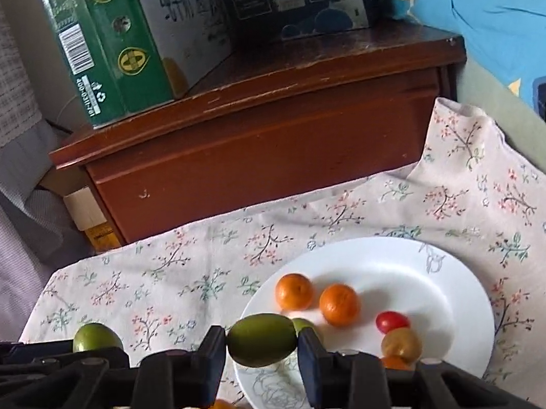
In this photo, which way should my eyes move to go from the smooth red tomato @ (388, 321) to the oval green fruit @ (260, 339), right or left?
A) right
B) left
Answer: B
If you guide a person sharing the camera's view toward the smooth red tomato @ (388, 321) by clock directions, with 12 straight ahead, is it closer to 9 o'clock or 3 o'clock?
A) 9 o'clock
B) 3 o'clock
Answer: B
